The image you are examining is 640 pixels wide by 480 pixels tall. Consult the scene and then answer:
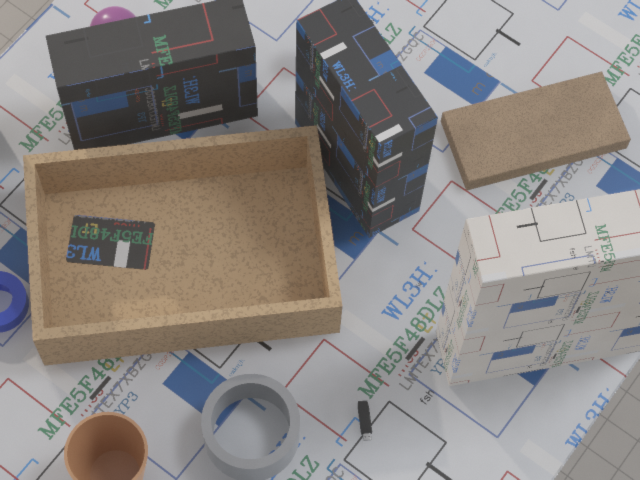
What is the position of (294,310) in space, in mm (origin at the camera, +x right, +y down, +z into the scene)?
(-25, 69, 1459)

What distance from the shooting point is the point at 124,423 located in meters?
1.412

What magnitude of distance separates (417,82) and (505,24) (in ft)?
0.413

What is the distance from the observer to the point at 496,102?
1.615 meters

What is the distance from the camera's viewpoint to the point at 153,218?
157.4cm

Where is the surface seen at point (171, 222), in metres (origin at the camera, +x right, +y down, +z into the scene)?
(-0.155, -0.018, 1.573)

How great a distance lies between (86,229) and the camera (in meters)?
1.566

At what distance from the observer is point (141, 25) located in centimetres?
149.9

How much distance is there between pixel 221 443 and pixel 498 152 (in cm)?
42.4

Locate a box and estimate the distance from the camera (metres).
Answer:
[363,114], 1.392 metres

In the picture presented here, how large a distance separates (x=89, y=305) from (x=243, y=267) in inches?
6.39

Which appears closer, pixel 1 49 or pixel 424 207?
pixel 424 207

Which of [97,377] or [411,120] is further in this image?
[97,377]

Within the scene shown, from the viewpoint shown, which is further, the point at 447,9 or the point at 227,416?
the point at 447,9

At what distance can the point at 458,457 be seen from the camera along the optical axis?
1.482 m

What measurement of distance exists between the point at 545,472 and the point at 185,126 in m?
0.522

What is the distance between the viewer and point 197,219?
1575mm

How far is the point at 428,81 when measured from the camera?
1.650 meters
